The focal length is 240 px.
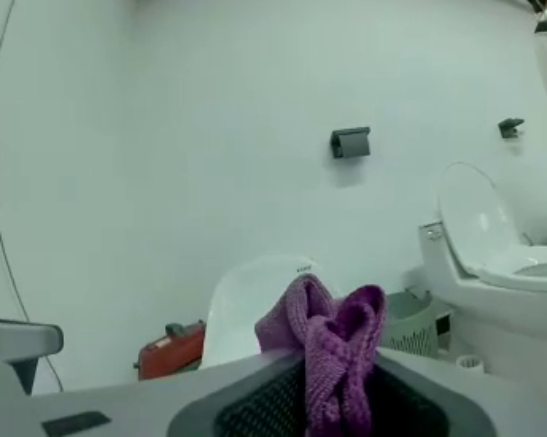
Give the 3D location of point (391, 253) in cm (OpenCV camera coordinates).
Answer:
(56.2, 16.9, 104.4)

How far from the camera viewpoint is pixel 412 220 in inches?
41.19

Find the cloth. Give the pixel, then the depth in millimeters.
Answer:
[333,382], 72 millimeters

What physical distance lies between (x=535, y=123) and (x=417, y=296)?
1.575 m

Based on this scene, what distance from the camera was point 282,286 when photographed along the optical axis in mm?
751

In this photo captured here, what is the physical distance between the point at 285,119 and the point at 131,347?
48.96 inches

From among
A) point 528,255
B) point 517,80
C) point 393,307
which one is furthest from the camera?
point 517,80

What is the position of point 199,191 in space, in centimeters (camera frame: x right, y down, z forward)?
(-35.2, -12.7, 115.8)

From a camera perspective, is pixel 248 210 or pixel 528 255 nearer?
pixel 528 255

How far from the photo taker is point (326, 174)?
3.631ft

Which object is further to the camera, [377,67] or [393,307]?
[377,67]

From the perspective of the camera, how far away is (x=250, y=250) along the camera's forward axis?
1.112m

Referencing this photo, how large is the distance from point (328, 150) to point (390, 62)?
2.243 ft

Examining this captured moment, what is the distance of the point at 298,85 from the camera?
1160 mm

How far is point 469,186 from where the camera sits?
0.733 metres

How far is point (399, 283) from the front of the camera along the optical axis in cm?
102.7

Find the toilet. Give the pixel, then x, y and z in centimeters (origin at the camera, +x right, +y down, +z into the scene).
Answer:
[240,293], at (-10.7, 23.3, 75.0)

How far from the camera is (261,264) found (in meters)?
0.790

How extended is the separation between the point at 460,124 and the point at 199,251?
61.55 inches
